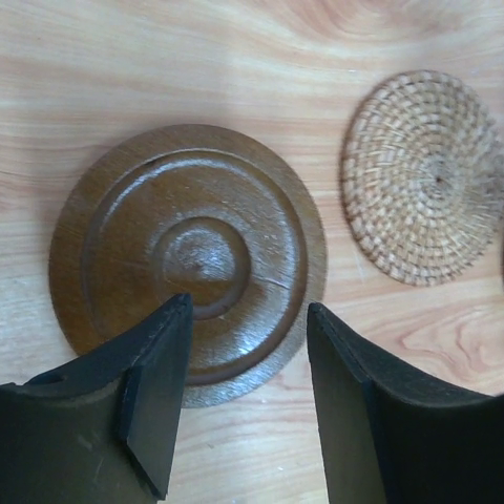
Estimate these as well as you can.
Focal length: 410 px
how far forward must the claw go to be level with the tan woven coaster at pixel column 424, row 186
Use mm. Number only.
79
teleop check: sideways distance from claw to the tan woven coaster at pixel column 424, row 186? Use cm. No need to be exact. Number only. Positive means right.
+9
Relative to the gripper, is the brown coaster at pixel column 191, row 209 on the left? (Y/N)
Y
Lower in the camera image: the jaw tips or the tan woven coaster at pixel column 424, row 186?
the jaw tips
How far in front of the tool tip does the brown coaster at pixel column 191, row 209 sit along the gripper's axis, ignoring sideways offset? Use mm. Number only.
33
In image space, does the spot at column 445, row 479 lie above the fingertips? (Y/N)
N
